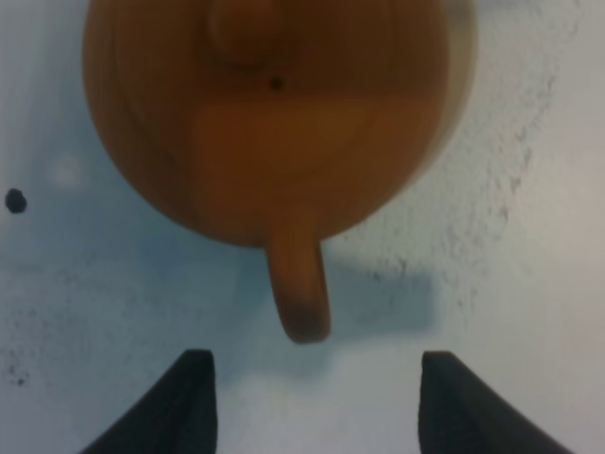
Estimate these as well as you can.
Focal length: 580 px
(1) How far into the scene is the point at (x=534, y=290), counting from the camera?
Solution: 17.1 centimeters
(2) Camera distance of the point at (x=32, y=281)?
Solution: 18.9 centimeters
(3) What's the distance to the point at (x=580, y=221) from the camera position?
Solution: 16.6 centimeters
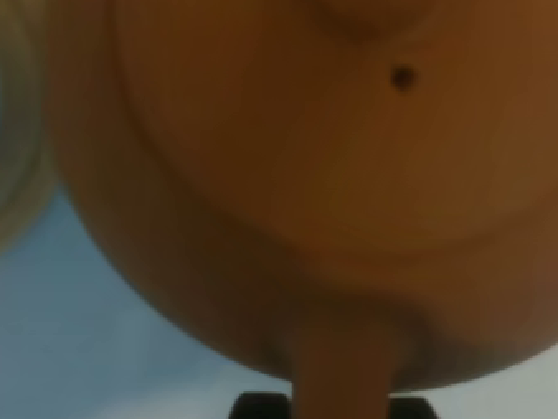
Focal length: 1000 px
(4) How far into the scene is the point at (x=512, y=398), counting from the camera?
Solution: 20.9 centimeters
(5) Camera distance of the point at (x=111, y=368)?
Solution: 21.7 centimeters
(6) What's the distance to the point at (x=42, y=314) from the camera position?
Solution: 21.8 centimeters
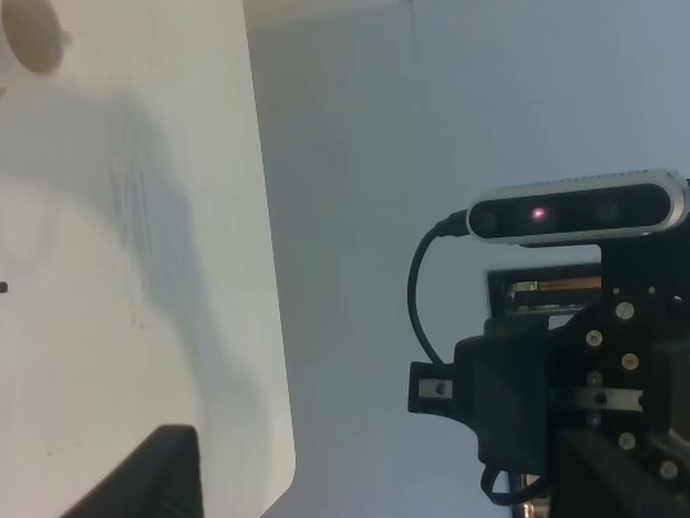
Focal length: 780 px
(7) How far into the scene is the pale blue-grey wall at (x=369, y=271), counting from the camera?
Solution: 98.4 centimeters
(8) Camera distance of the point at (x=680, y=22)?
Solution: 83.9 centimeters
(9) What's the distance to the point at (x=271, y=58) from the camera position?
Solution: 100.5 centimeters
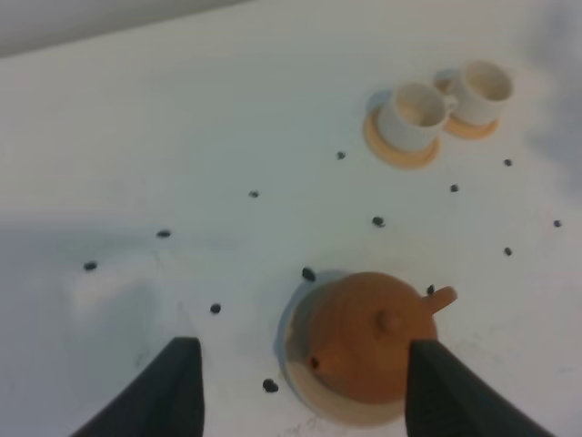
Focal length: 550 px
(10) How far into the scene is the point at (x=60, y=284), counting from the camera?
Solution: 36.4 centimeters
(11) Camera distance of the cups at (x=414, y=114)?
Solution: 50.4 centimeters
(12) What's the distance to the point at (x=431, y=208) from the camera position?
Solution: 47.5 centimeters
